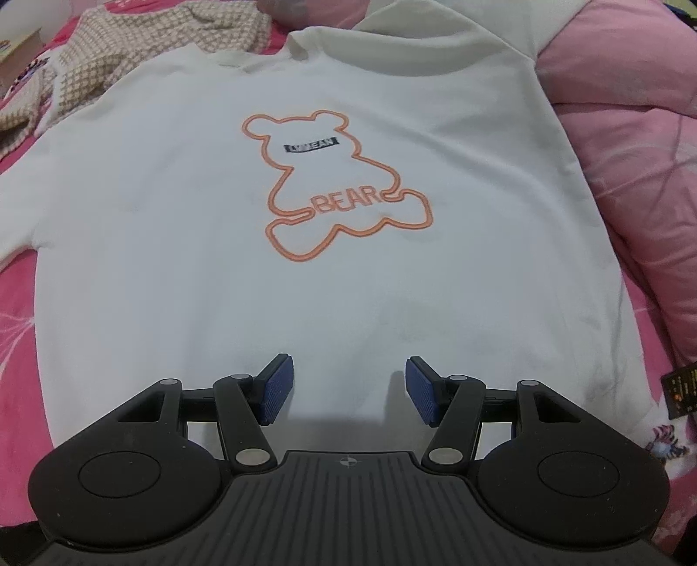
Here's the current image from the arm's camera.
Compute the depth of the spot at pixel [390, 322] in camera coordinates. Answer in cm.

20.1 cm.

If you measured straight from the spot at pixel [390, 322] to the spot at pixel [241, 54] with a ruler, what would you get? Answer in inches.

14.6 in.

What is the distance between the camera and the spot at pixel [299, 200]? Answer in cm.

23.6 cm.

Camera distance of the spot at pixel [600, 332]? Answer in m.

0.231 m.

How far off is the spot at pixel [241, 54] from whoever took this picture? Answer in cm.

31.7 cm.

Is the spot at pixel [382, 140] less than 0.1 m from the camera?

No.

